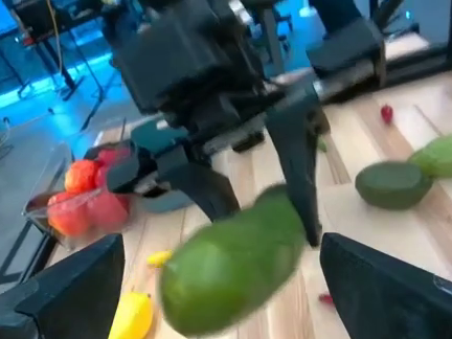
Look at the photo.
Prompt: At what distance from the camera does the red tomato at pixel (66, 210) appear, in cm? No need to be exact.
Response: 53

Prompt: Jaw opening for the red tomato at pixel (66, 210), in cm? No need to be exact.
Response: 6

